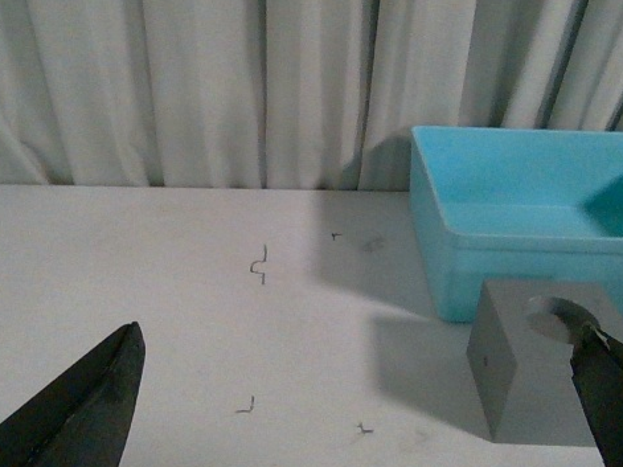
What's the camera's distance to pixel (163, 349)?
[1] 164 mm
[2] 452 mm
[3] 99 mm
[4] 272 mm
[2]
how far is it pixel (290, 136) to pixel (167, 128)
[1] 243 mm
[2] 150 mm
[2]
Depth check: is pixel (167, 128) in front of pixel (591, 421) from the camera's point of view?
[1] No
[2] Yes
[1]
